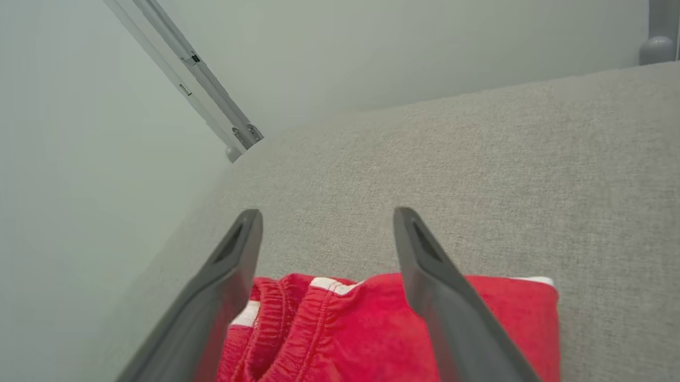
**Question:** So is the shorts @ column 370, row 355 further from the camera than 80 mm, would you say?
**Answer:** Yes

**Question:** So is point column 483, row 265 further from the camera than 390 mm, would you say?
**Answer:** No

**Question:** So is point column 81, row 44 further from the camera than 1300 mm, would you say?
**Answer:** No

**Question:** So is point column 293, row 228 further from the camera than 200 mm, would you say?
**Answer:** Yes

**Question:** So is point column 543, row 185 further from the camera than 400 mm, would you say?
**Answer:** No

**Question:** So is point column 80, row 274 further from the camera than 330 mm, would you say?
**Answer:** Yes

